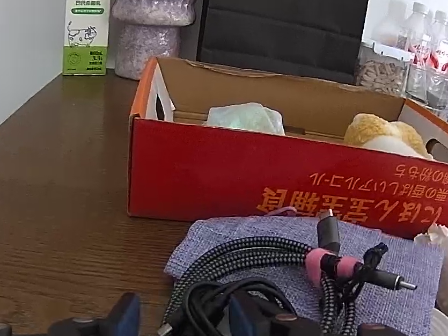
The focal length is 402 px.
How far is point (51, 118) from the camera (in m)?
0.43
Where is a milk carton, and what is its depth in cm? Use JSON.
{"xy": [89, 11], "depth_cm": 56.7}
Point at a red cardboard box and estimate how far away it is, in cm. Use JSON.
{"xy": [297, 188], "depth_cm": 25.9}
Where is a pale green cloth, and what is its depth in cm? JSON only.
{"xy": [246, 118], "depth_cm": 26.7}
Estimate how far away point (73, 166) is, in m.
0.33
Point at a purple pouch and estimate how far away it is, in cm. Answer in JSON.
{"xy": [400, 309], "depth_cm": 16.2}
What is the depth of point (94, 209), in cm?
27.8
